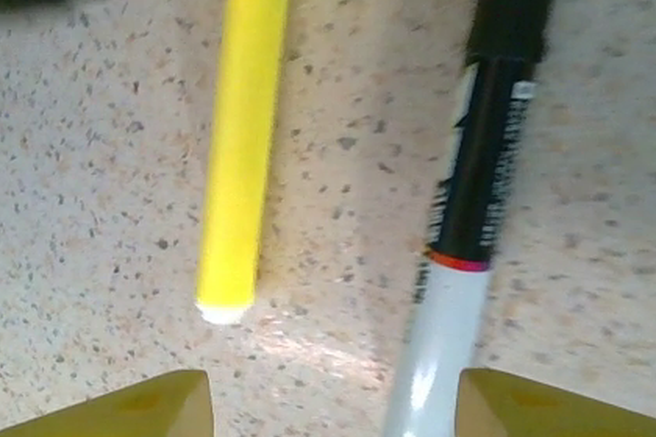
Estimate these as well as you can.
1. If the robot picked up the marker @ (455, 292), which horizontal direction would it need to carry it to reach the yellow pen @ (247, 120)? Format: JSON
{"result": "left"}
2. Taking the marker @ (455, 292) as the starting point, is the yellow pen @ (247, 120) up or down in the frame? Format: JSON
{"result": "up"}
